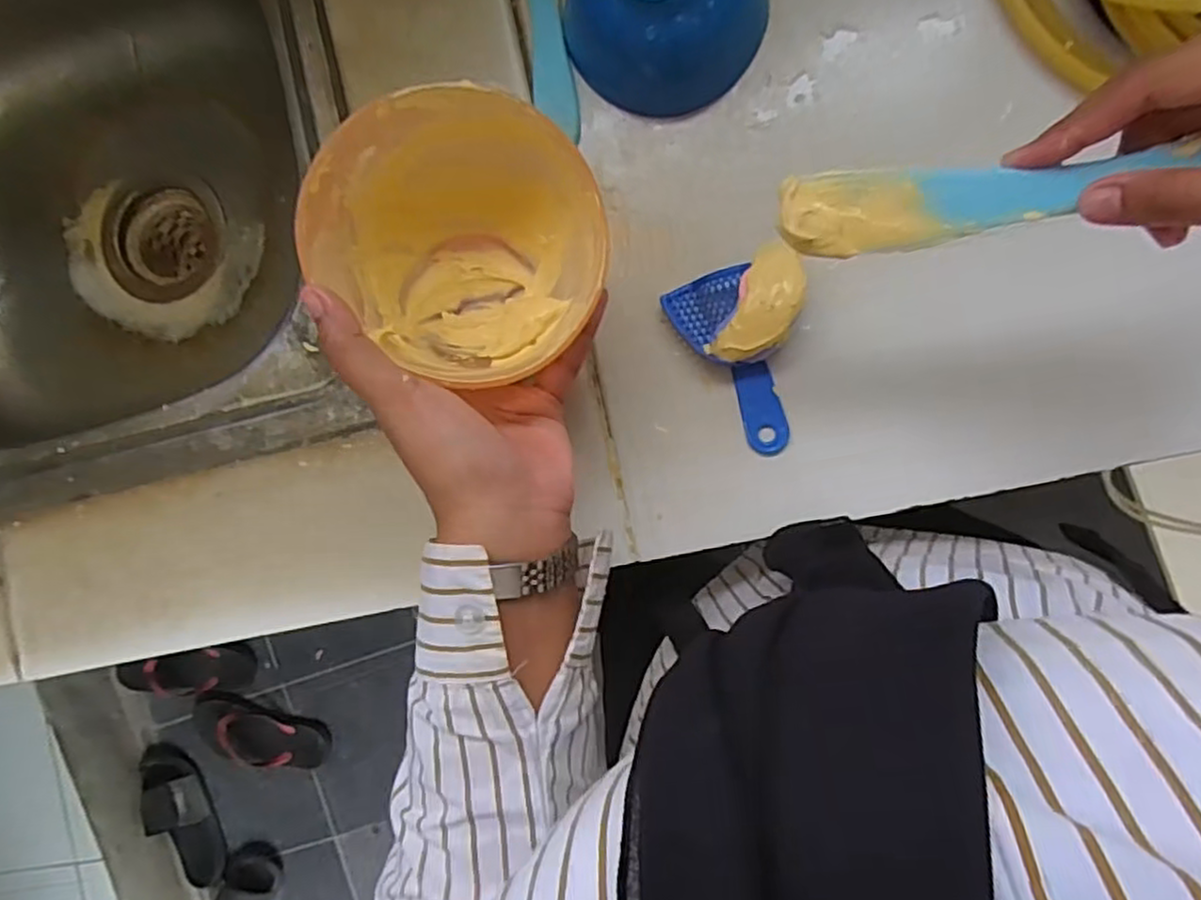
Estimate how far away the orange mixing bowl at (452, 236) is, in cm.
31.2
